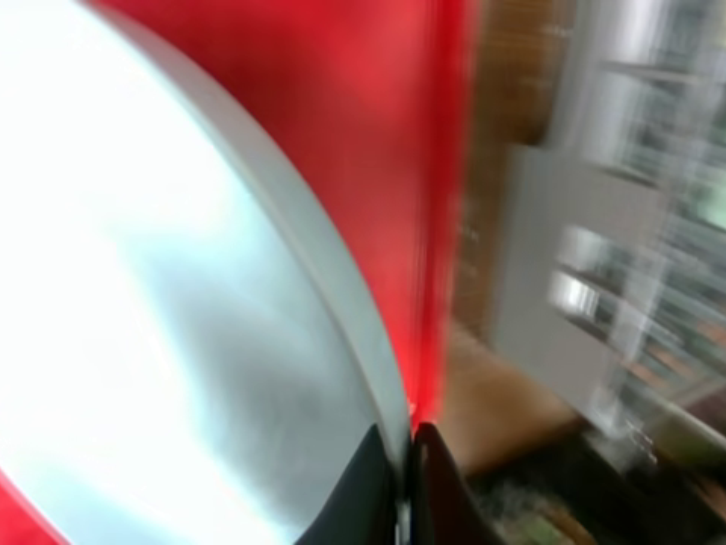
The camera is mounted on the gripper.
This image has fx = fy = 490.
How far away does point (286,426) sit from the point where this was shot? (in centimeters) I'd estimate 12.0 cm.
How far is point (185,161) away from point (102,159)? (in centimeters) Around 2.0 cm, point to point.
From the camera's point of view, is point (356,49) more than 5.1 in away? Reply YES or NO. YES.
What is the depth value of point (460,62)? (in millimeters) 242 mm or so.
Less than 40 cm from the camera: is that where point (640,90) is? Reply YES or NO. YES.
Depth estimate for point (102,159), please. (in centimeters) It's 11.1 cm away.
